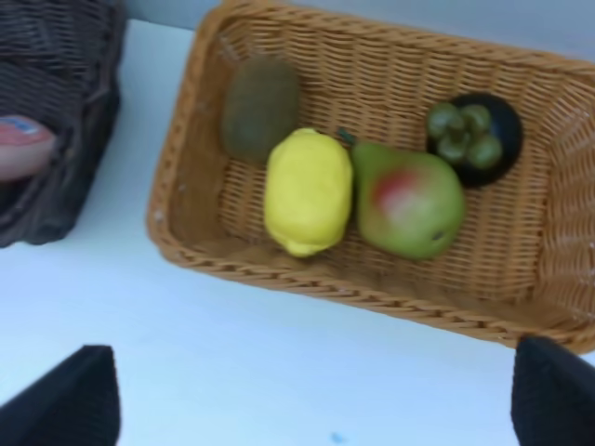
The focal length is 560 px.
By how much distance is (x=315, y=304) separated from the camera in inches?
16.67

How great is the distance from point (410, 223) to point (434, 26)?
0.18 metres

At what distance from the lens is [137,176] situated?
433 millimetres

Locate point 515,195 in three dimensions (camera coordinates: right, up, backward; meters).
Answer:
(0.165, 0.023, -0.441)

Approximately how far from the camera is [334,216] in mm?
378

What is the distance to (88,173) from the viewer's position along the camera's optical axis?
1.385 feet

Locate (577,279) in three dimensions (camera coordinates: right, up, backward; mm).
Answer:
(183, -36, -380)

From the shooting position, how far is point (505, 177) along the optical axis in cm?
44.3

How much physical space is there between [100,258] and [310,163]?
169mm

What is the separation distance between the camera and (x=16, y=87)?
44.8 centimetres

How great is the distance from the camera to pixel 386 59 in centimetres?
40.6

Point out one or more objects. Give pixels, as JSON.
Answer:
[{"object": "light orange basket", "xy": [279, 268]}]

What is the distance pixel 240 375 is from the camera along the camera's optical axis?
402 mm

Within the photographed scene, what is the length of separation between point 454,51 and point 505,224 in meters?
0.14

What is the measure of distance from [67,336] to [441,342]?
0.881 ft
